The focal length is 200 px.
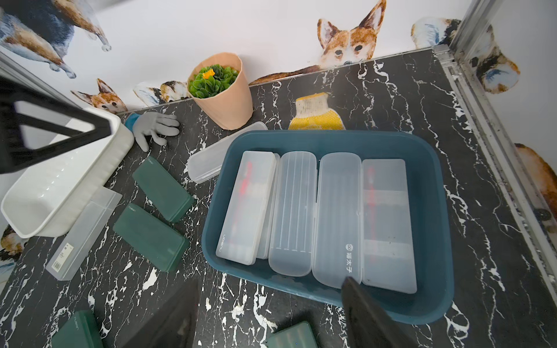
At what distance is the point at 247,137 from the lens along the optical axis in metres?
0.403

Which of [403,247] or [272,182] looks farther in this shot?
[272,182]

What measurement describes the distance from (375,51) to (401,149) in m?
0.321

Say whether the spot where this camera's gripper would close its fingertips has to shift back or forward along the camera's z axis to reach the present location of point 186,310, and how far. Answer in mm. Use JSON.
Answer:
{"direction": "back", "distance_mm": 19}

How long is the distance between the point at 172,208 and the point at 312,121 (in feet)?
1.204

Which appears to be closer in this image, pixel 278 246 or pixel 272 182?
pixel 278 246

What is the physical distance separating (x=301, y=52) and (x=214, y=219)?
460mm

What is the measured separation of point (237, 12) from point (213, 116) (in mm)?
234

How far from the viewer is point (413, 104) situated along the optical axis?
0.412m

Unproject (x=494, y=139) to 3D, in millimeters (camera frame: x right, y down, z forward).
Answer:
(416, -63, 361)

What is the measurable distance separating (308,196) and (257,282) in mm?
162

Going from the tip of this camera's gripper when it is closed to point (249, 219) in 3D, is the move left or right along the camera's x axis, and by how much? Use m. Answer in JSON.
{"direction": "left", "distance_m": 0.039}

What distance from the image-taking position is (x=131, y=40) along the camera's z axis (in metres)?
0.524

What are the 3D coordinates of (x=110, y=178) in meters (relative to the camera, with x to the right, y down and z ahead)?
(-0.464, 0.007, 0.568)

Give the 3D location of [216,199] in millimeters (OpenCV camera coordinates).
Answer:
(-99, 41, 363)

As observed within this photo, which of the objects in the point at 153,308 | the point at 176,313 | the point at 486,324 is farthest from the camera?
the point at 153,308

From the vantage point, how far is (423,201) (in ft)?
0.983

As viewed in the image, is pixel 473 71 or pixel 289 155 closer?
pixel 289 155

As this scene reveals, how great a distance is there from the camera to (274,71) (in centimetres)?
57.6

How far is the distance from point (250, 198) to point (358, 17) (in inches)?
18.15

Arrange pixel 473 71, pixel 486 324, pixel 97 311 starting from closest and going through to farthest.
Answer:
pixel 486 324
pixel 97 311
pixel 473 71

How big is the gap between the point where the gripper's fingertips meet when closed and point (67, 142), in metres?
0.196

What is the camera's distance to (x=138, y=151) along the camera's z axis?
0.588m

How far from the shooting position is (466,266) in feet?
0.931

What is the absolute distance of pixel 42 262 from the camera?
50.9cm

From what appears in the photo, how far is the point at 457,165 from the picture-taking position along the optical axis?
341 mm

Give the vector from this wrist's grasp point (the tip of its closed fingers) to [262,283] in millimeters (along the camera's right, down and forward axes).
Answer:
(-13, 96, 191)
